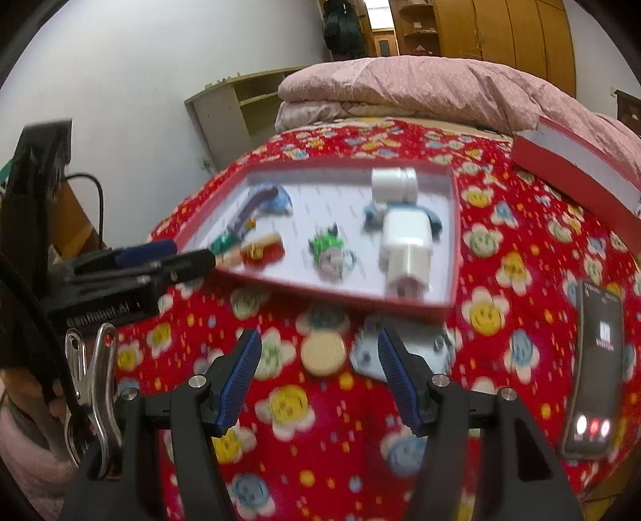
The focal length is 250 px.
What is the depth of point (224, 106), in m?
1.092
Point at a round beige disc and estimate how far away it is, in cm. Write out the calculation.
Location: (323, 353)
Endpoints: (300, 353), (346, 353)
Span in the image = 346 - 300 = 46 px
Actual span ≈ 3.1 cm
Distance = focal length * actual span / span in the image = 250 * 3.1 / 46 = 16.8 cm
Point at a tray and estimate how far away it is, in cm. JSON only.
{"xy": [328, 190], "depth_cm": 28.7}
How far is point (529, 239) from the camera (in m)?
0.179
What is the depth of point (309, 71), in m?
0.672
